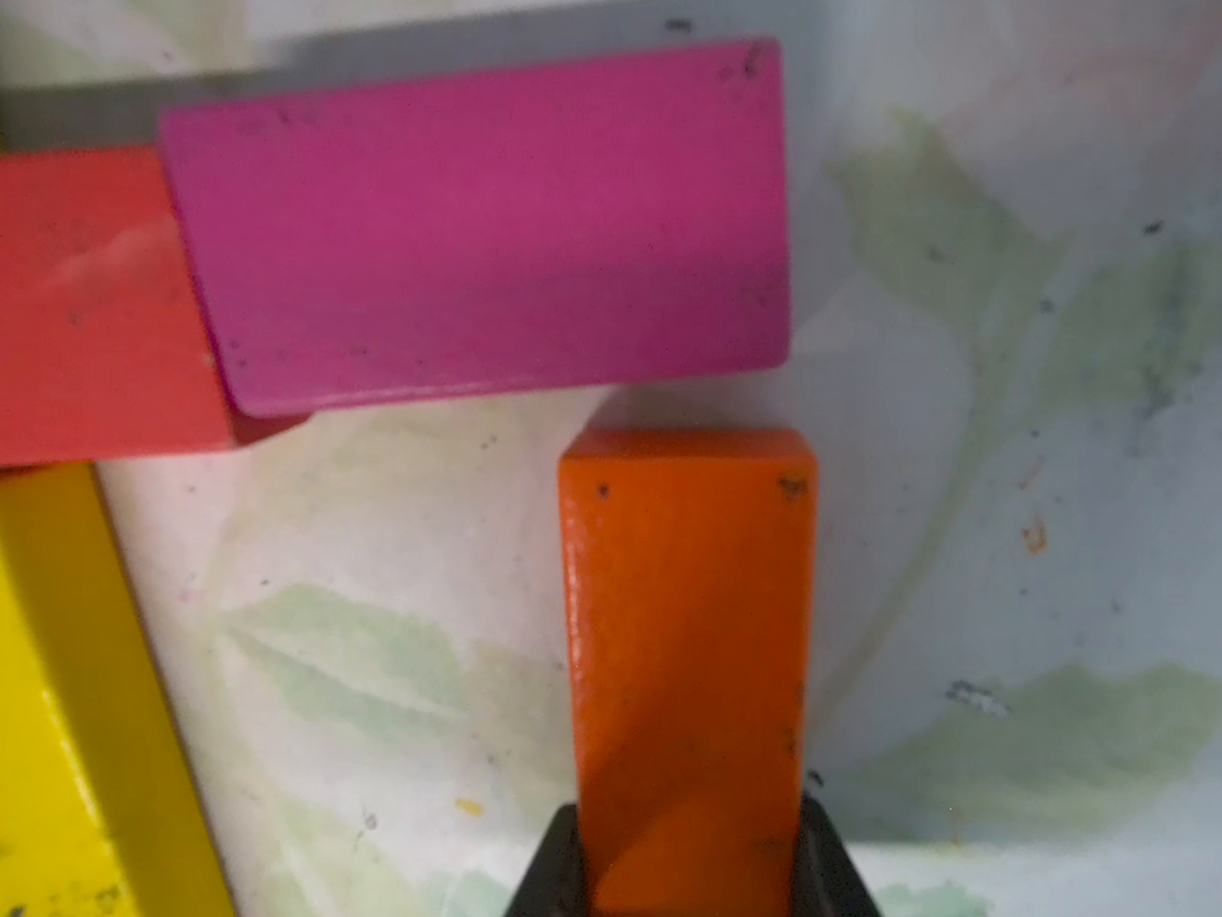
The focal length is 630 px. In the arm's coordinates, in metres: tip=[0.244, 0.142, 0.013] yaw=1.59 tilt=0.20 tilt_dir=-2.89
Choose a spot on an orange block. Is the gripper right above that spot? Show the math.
Orange block: pixel (688, 626)
Going straight down, the gripper lands at: (668, 819)
Gap right in the image ≈ 0.003 m
Gap up in the image ≈ 0.039 m
Image right, in the arm's axes = (cos(yaw), sin(yaw)) = (cos(1.59), sin(1.59)) = (-0.019, 1.000)
Image up, in the arm's axes = (-sin(yaw), cos(yaw)) = (-1.000, -0.019)
Move = gap right × image right + gap up × image up = 0.003 × (-0.019, 1.000) + 0.039 × (-1.000, -0.019) = (-0.039, 0.002) m
New position = tip + move = (0.244, 0.142) + (-0.039, 0.002) = (0.205, 0.144) m
Length of the move = √((-0.039)² + 0.002²) = 0.039 m
Lined up (within 0.02 m)? 0.039 ≥ 0.02, so no
